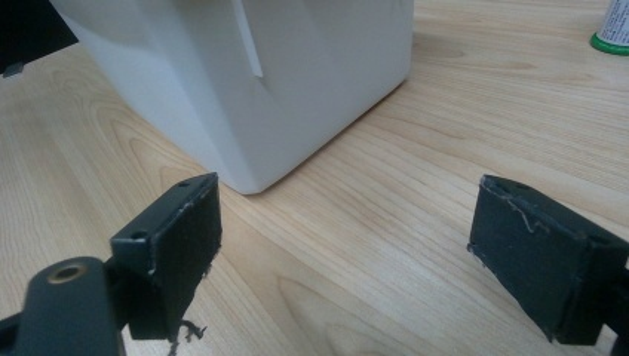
Is the camera closer to the box at 245,82 than to the green-based bottle at 611,30? Return a boolean.
True
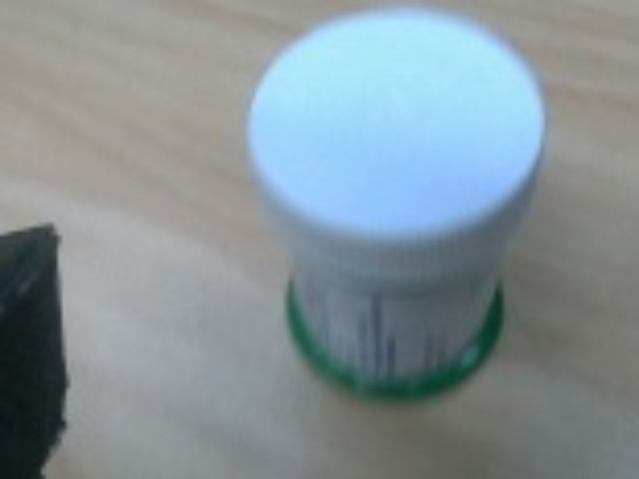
Is the camera closer to the white jar at 397,196 than to the spot at pixel 575,179? Return a boolean.
True
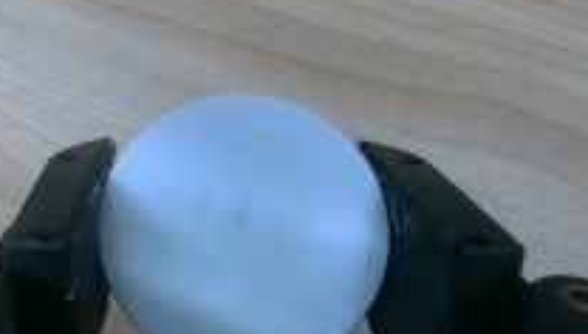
Is the camera closer to the spot at pixel 366,29 than to the round white cap at 238,227? Return a boolean.
False
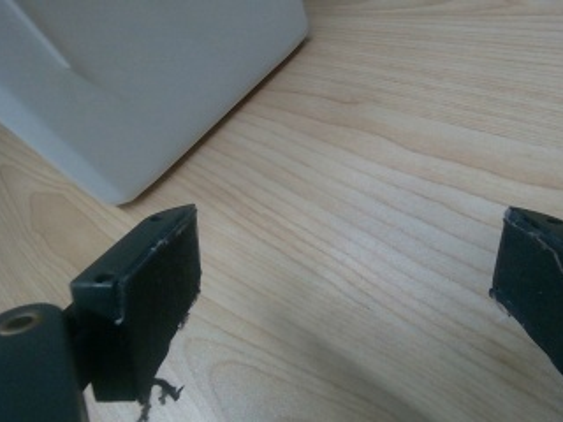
Is the camera closer to the box at 139,80 than to the spot at pixel 240,141? Return a boolean.
True
